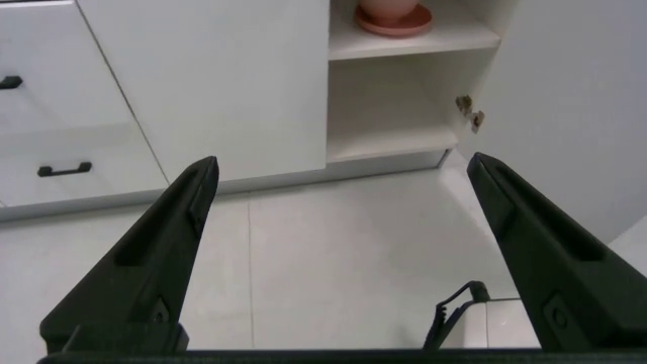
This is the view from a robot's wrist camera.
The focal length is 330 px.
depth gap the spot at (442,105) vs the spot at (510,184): 82.1 cm
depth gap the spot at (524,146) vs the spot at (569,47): 13.3 cm
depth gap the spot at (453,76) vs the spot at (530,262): 77.2 cm
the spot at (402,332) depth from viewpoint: 69.6 cm
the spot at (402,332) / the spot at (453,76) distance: 64.7 cm
